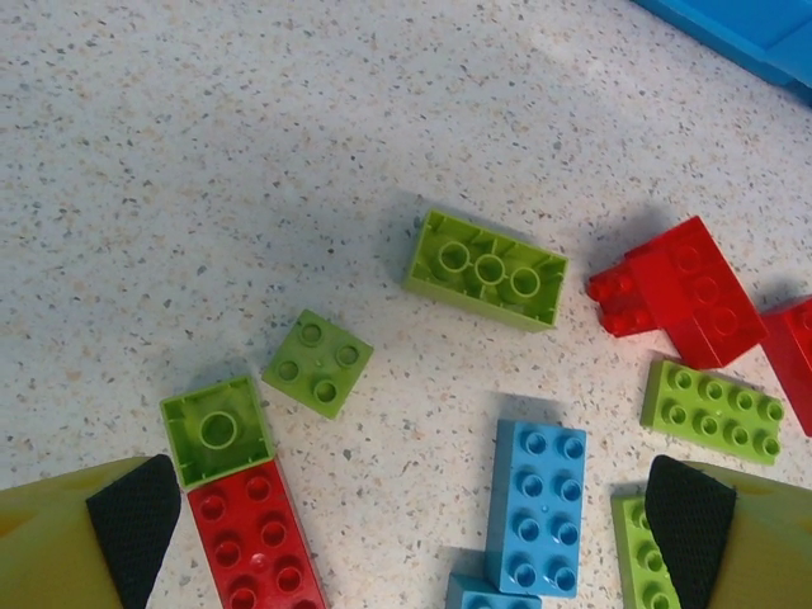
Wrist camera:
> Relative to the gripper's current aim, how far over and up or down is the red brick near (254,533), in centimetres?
5.6 cm to the left / 7.8 cm down.
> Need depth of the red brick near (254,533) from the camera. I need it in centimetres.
17.3 cm.
